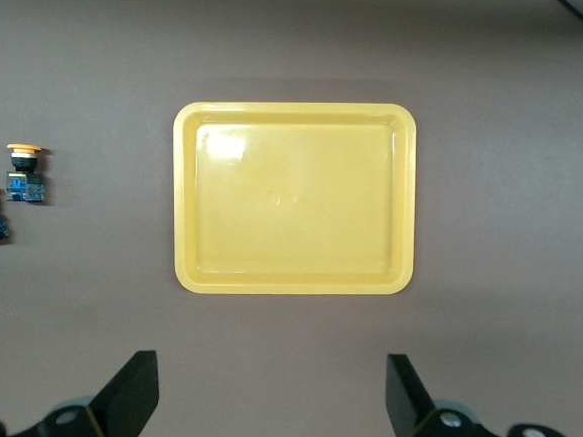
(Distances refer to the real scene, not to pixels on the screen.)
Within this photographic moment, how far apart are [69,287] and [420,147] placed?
555mm

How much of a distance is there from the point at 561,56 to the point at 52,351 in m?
0.86

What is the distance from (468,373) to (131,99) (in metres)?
0.64

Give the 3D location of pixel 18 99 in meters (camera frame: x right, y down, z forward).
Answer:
(-0.395, -0.173, 0.571)

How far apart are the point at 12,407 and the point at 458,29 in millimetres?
864

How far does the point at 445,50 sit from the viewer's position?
1.813 feet

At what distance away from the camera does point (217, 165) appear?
567 mm

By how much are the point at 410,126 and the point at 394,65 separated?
9.7 cm

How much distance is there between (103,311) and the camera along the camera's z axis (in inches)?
22.93

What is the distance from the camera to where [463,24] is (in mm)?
550

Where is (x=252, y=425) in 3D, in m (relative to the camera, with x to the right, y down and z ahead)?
(-0.059, 0.312, 0.584)

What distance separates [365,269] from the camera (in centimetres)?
57.1

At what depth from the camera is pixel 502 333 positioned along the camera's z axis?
569 millimetres

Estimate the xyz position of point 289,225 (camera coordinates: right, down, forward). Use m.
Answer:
(-0.003, 0.010, 0.570)

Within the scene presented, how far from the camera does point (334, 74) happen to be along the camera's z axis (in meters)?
0.56

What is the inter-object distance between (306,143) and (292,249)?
155mm

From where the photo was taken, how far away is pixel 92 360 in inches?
23.08

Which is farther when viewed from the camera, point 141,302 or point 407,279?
point 141,302

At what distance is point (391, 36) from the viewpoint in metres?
0.55
